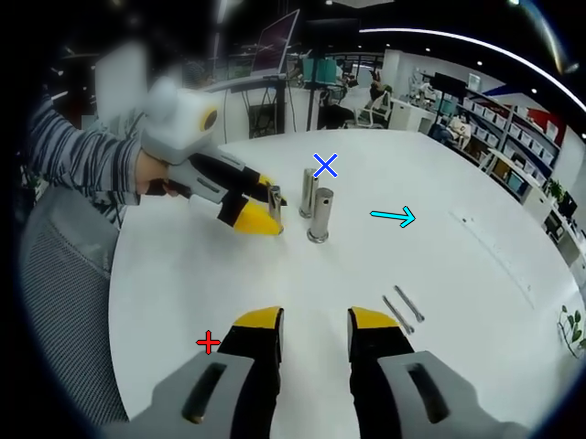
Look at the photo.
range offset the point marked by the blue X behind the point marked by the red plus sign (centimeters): 24.6
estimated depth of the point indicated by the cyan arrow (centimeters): 28.1
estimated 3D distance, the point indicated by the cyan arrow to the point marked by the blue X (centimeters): 19.8
